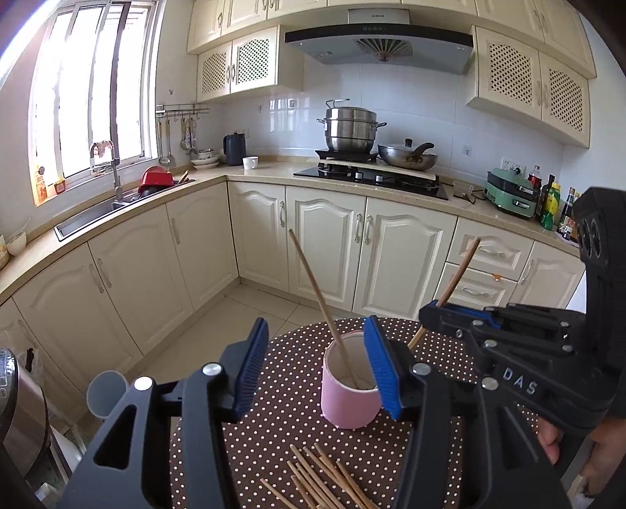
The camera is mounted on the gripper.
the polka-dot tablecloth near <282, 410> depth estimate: 27.6 cm
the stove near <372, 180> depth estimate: 106.6 cm
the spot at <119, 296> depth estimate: 78.7 cm
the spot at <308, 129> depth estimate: 151.8 cm
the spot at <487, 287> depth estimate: 92.8 cm
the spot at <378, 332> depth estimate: 10.2 cm
